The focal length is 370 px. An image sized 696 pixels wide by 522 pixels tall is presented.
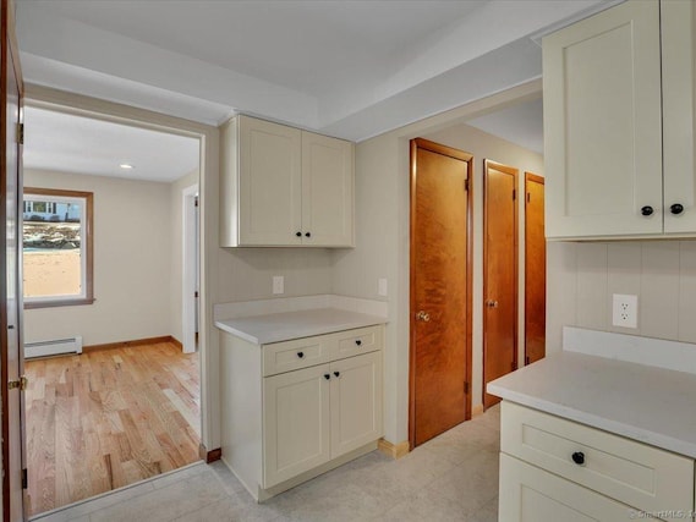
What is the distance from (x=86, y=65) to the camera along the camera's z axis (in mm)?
1657

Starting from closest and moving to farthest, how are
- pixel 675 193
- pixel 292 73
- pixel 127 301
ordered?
pixel 675 193 → pixel 292 73 → pixel 127 301

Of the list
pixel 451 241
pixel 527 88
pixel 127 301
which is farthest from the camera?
pixel 127 301

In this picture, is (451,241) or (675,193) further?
(451,241)

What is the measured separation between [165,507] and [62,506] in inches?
22.0

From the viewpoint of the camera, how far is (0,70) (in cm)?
89

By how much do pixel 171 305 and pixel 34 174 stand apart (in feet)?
7.58

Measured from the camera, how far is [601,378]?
1.30 metres

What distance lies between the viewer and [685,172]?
1.11 metres

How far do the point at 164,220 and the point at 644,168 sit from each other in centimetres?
553

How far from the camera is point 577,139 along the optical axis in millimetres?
1316

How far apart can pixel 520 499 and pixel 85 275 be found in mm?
5461

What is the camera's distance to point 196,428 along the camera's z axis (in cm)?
288

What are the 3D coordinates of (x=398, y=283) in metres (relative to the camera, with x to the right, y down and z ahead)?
(0.33, 0.14, 2.40)

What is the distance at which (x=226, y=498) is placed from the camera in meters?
2.02

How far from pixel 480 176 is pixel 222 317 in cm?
227

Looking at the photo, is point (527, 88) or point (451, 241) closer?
point (527, 88)

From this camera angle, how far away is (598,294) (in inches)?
60.2

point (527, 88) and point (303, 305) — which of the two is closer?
point (527, 88)

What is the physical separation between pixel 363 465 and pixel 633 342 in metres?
1.67

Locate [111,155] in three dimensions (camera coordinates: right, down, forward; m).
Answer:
(-2.51, -1.12, 3.87)

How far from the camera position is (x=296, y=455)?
6.73 ft

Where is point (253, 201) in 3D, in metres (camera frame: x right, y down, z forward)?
(-0.58, -0.37, 2.24)
